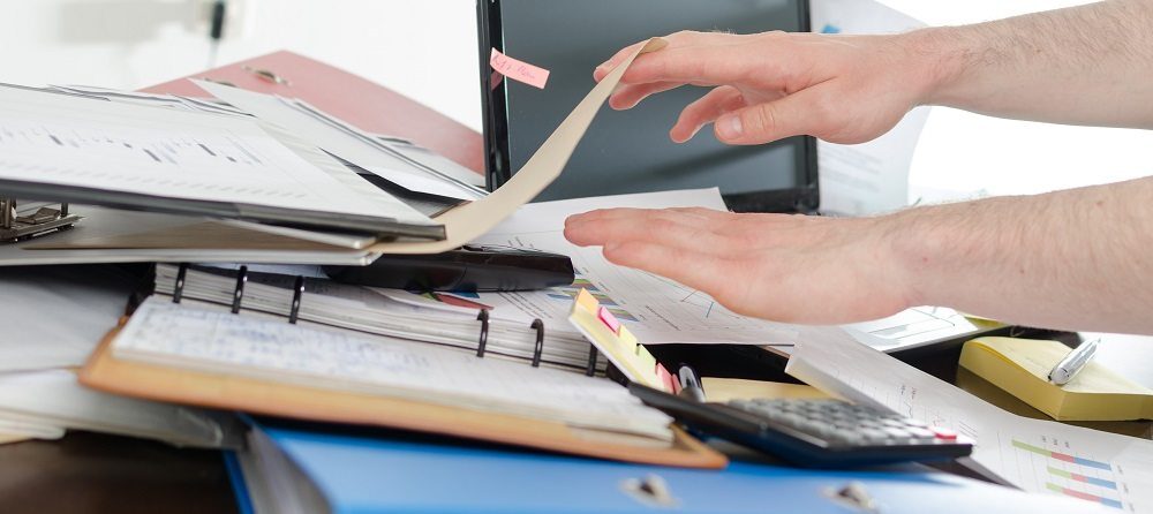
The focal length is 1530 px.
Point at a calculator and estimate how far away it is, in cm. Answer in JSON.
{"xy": [813, 429], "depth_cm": 59.2}
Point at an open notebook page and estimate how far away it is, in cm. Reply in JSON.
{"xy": [375, 365], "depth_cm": 57.3}
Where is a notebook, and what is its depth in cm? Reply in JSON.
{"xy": [376, 383], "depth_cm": 54.3}
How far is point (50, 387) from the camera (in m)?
0.577
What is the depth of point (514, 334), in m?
0.673
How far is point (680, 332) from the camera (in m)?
0.765
